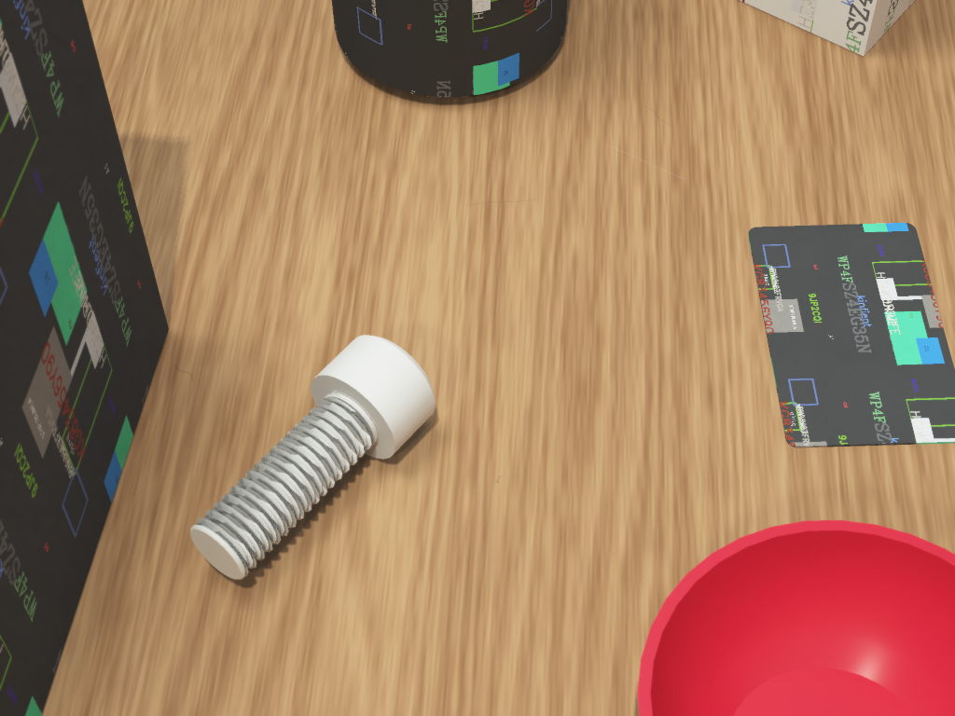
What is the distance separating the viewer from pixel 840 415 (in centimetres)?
45.6

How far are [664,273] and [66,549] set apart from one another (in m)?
0.202

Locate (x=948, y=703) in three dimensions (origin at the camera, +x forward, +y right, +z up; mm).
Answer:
(391, 118, -86)

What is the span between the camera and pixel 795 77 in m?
0.547

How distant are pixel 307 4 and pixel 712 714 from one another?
12.24 inches

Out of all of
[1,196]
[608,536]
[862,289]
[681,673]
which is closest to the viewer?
[1,196]

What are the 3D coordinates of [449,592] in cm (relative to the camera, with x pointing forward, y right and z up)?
(42.2, -0.8, -6.3)

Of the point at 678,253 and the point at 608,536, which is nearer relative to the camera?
the point at 608,536

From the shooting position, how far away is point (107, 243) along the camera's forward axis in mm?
415

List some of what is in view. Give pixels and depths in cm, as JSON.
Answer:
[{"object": "bolt", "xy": [319, 450], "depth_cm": 42.4}]

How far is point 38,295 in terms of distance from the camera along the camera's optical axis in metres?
0.370

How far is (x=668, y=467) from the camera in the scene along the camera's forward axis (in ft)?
1.465

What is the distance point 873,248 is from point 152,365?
0.748 feet

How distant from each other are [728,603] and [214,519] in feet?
0.442

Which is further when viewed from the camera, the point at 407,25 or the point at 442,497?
the point at 407,25

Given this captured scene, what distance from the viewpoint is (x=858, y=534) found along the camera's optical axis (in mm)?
389

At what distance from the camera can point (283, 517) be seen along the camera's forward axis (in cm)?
41.6

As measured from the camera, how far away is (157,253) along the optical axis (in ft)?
1.639
